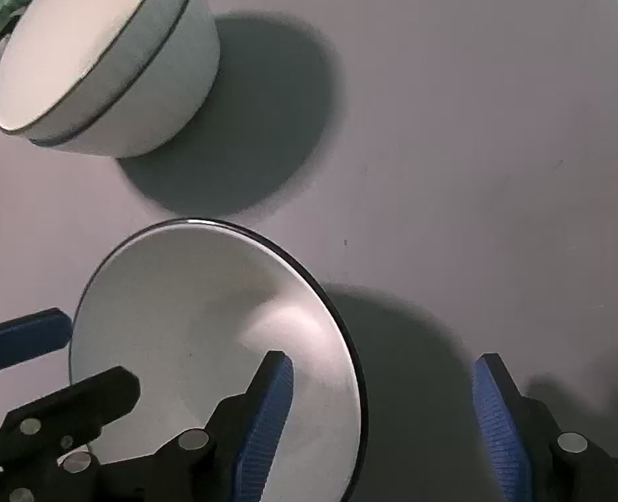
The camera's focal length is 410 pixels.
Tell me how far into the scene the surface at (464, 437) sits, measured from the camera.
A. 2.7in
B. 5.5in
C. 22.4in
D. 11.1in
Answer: B
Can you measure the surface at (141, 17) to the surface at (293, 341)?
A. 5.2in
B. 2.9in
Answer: A
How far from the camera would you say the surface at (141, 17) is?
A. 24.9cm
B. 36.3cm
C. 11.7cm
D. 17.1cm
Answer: C
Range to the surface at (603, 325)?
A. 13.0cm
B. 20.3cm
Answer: A
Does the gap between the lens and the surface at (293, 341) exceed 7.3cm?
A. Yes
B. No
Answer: A
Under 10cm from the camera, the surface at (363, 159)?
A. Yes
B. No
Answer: B
